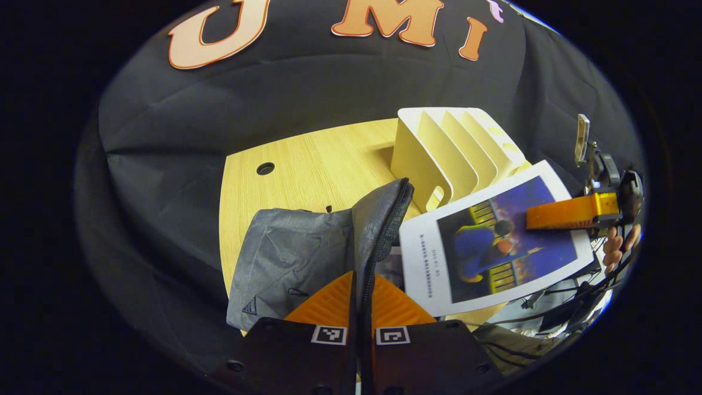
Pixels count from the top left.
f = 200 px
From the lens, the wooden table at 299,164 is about 21.0 inches away.
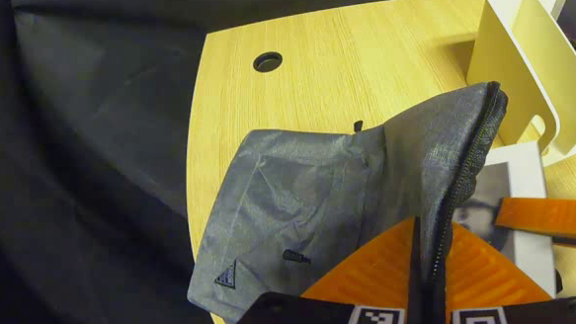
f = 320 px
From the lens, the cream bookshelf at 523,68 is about 10.7 inches away.
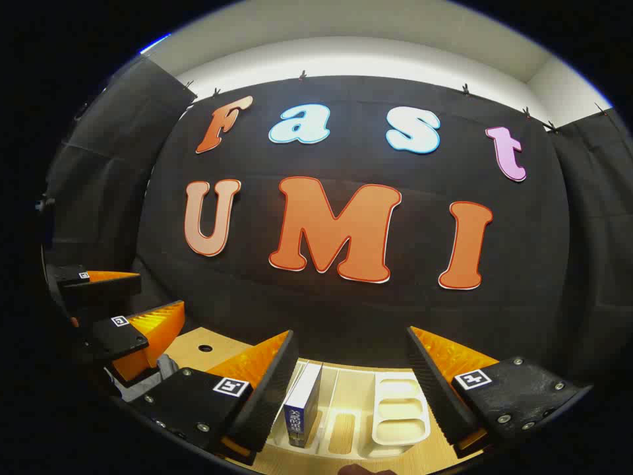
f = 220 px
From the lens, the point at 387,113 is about 21.2 inches away.
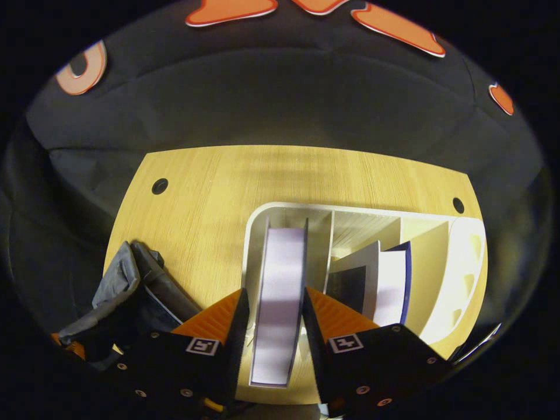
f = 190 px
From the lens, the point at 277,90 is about 10.2 inches away.
